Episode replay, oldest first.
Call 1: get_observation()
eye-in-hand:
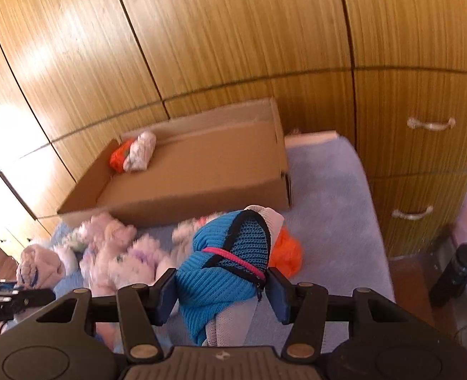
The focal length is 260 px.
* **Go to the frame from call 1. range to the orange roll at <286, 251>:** 18.5 cm.
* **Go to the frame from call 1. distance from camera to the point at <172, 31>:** 35.3 cm.
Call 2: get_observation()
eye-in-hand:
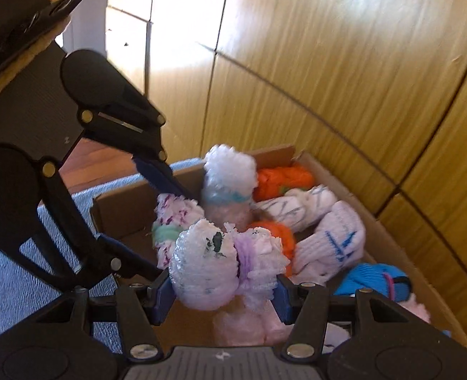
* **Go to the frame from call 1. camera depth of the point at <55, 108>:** 44.6 cm.
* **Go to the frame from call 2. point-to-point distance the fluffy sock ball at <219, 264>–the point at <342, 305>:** 5.1 cm.
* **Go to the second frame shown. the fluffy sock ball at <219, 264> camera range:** 10.6 cm.
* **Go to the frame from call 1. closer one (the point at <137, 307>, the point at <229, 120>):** The point at <137, 307>.
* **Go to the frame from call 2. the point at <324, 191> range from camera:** 23.5 cm.
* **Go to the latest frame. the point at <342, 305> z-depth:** 7.9 cm.
